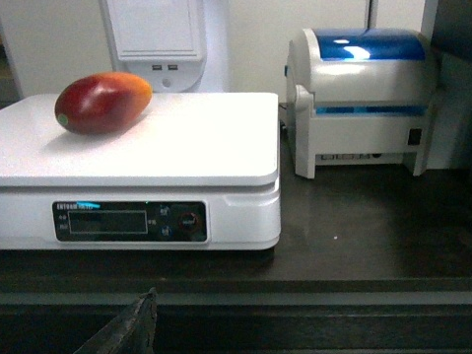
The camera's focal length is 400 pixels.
In the comparison between the white-and-blue machine seen at column 364, row 98 and the mango seen at column 103, row 103, the closer to the camera is the mango.
Judging from the image, the mango seen at column 103, row 103 is about 9.9 cm long.
